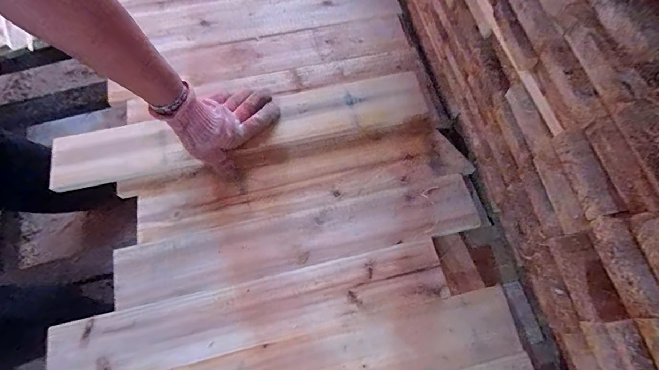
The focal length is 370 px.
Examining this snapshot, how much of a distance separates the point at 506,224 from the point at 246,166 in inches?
14.75

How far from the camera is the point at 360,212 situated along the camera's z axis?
51.4cm

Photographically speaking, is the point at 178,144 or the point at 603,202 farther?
the point at 178,144

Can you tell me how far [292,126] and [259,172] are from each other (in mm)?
87

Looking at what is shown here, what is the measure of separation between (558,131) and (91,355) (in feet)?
1.887

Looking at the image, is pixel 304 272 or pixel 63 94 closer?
pixel 304 272

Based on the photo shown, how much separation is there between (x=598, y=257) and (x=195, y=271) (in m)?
0.457

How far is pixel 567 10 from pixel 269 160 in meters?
0.383

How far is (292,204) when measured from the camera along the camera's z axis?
1.698ft

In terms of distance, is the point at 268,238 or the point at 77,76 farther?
the point at 77,76

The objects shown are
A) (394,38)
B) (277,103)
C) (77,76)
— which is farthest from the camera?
(77,76)

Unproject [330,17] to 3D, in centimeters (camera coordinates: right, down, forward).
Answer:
(0.1, -30.4, 66.2)

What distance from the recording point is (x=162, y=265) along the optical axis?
19.20 inches

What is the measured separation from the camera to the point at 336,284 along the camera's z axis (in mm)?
474

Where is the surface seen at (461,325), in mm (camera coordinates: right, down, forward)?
(163, 174, 452)

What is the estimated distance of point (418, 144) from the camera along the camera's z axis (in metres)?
0.557

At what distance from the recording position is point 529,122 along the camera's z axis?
382 millimetres

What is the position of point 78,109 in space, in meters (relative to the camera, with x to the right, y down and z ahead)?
(-0.667, -0.200, 0.970)

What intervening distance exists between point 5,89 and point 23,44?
357mm

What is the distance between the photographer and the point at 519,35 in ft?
1.236

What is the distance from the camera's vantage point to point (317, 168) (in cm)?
53.7

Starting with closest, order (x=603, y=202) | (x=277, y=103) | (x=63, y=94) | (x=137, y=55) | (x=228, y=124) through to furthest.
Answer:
(x=603, y=202) < (x=137, y=55) < (x=228, y=124) < (x=277, y=103) < (x=63, y=94)

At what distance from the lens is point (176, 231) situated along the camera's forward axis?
0.507 m
